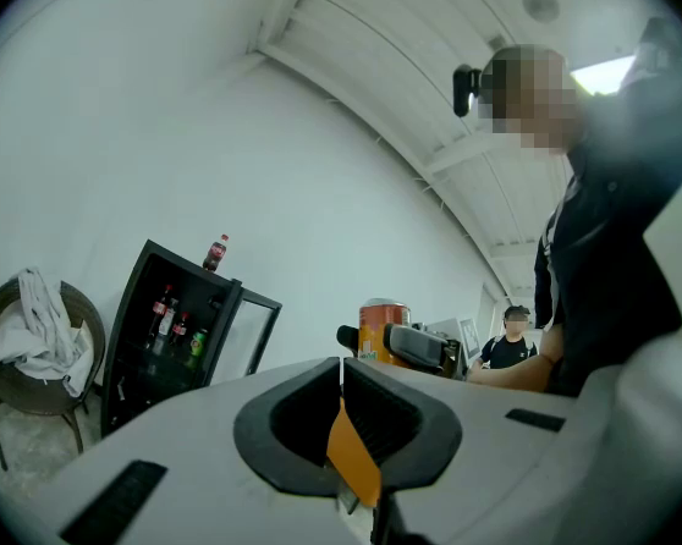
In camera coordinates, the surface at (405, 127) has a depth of 1.54 m.
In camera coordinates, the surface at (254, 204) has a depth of 1.03 m.
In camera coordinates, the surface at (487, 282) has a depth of 2.94 m.
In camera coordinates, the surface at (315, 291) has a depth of 1.19 m.
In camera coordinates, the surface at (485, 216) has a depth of 2.16 m.
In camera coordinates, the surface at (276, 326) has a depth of 1.03 m.
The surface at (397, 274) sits 1.62 m from the camera.
